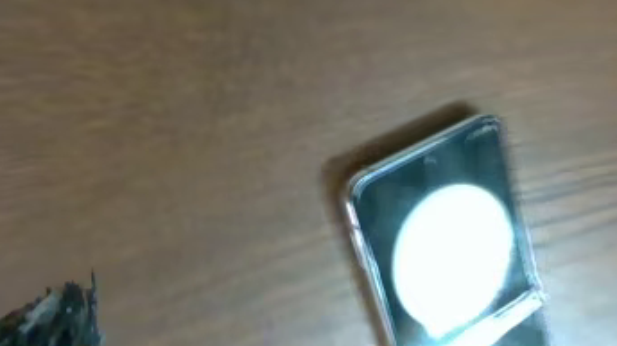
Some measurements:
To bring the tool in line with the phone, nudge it right.
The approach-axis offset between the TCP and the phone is 0.110 m.
